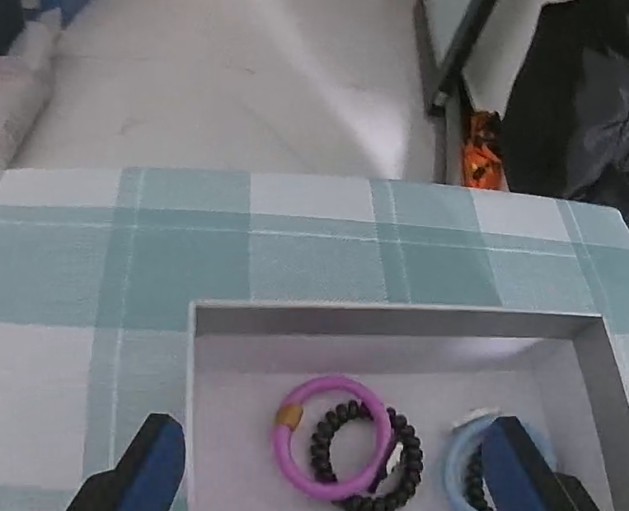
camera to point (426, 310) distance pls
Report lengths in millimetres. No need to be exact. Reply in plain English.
The camera is 186mm from point (426, 310).
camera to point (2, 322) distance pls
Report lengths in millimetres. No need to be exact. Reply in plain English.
The camera is 205mm from point (2, 322).
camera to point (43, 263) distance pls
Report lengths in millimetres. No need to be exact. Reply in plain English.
The camera is 227mm from point (43, 263).
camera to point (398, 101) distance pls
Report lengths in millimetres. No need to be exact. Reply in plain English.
The camera is 1116mm from point (398, 101).
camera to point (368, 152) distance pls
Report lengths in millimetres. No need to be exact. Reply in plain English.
The camera is 986mm from point (368, 152).
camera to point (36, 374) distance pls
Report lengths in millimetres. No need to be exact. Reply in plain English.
The camera is 196mm from point (36, 374).
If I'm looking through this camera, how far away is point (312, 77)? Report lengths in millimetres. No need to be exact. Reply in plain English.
Estimated at 1109mm.
